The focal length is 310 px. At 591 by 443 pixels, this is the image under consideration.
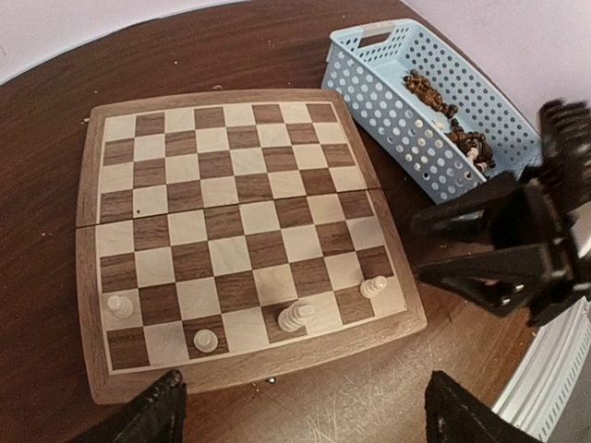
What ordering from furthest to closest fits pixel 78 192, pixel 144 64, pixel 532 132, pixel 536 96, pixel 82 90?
pixel 536 96
pixel 532 132
pixel 144 64
pixel 82 90
pixel 78 192

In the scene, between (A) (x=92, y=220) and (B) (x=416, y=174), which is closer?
(A) (x=92, y=220)

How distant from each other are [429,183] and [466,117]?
0.20 m

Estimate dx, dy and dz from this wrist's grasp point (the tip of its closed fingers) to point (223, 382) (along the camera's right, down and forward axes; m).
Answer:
(-0.059, 0.058, 0.110)

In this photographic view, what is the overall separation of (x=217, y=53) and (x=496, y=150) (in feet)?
1.45

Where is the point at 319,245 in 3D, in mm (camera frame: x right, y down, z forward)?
(14, 13, 265)

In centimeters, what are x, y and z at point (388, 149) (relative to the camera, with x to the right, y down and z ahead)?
(10.1, -9.7, 35.5)

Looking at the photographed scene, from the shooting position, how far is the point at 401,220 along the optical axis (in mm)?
328

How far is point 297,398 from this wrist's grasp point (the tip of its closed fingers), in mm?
164

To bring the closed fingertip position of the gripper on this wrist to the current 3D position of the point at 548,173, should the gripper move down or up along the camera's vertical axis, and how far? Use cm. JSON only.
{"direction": "up", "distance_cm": 8.2}

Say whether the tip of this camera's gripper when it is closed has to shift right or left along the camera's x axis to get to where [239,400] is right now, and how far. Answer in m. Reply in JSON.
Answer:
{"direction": "left", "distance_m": 0.053}

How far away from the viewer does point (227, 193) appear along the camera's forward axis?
0.859 ft

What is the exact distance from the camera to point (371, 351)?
263 millimetres

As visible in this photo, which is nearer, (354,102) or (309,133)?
(309,133)

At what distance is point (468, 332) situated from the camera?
0.967ft

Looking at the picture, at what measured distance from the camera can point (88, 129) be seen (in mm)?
252

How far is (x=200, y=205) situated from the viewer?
0.825 feet

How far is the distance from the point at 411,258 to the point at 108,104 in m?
0.36

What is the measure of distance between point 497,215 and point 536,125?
0.60 meters

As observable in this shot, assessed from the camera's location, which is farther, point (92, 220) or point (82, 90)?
point (82, 90)

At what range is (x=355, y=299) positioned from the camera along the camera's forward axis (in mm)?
253

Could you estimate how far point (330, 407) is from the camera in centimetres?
23.5

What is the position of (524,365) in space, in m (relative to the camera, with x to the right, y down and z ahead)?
(0.274, 0.167, 0.296)

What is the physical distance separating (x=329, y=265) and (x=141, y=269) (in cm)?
15.3

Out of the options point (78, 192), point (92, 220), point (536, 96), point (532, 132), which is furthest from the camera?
point (536, 96)

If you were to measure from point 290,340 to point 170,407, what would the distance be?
0.507 ft

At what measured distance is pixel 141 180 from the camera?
0.25m
